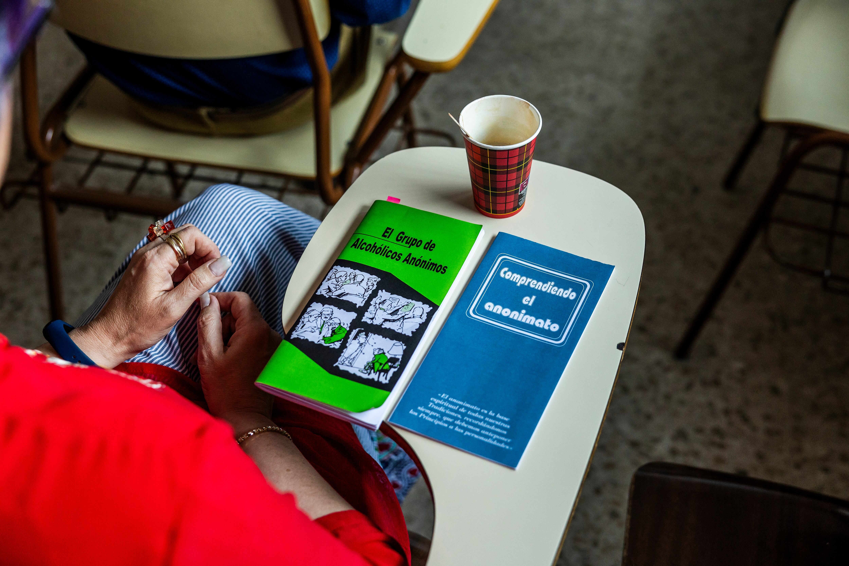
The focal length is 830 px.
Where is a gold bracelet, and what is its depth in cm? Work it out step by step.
Pixel: (261, 431)
Edge pixels: (236, 439), (288, 433)
Apparent size = √((288 − 236)² + (439 − 433)²) = 52 px
Actual size ≈ 4.4 cm
Depth = focal length × actual size ÷ apparent size = 830 × 4.4 ÷ 52 = 70.2 cm
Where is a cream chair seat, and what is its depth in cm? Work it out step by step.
Pixel: (238, 153)
Edge pixels: (67, 136), (360, 118)
Apparent size = √((360 − 67)² + (136 − 118)²) = 294 px
Actual size ≈ 37.7 cm
Depth = focal length × actual size ÷ apparent size = 830 × 37.7 ÷ 294 = 106.4 cm
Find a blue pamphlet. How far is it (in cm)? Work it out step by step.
Pixel: (503, 350)
Edge pixels: (443, 441), (565, 253)
Apparent size = √((565 − 443)² + (441 − 253)²) = 224 px
Actual size ≈ 18.4 cm
Depth = focal length × actual size ÷ apparent size = 830 × 18.4 ÷ 224 = 68.2 cm
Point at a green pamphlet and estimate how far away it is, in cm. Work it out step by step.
Pixel: (372, 312)
Edge pixels: (306, 404), (441, 215)
Apparent size = √((441 − 306)² + (404 − 215)²) = 232 px
Actual size ≈ 19.7 cm
Depth = focal length × actual size ÷ apparent size = 830 × 19.7 ÷ 232 = 70.5 cm
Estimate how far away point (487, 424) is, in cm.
64.5
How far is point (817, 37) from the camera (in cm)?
113.7
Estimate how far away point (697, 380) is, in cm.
126.8
